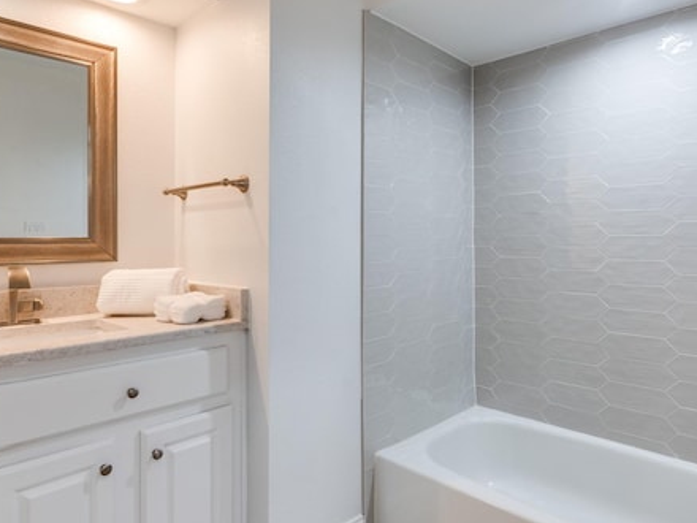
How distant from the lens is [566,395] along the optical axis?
6.80 feet

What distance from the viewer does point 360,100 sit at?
1842 millimetres

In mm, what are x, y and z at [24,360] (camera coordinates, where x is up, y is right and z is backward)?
(-244, -796, -1235)

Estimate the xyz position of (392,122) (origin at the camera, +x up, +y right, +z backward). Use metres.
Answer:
(0.58, 0.19, -1.96)

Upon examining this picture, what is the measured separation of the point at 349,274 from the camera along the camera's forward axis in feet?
5.97

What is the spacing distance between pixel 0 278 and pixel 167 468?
34.1 inches

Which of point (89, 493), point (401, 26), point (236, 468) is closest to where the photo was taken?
point (89, 493)

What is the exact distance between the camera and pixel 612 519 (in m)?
1.84

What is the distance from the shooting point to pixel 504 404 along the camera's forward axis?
2296 mm

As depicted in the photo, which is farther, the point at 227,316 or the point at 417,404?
the point at 417,404

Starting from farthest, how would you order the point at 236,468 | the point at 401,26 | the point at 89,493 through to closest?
the point at 401,26, the point at 236,468, the point at 89,493

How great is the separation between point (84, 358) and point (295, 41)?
1.18 meters

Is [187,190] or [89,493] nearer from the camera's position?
[89,493]

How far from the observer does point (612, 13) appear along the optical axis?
177cm

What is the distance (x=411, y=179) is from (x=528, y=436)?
130cm

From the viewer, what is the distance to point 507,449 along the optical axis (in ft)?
7.20

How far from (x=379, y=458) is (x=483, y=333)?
84 centimetres

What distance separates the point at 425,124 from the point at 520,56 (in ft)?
1.94

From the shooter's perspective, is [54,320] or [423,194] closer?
[54,320]

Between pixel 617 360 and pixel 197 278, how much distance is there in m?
1.75

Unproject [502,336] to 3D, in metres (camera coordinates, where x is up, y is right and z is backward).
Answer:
(-0.37, 0.76, -2.28)

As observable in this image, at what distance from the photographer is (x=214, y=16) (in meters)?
1.81

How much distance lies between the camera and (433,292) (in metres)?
2.16
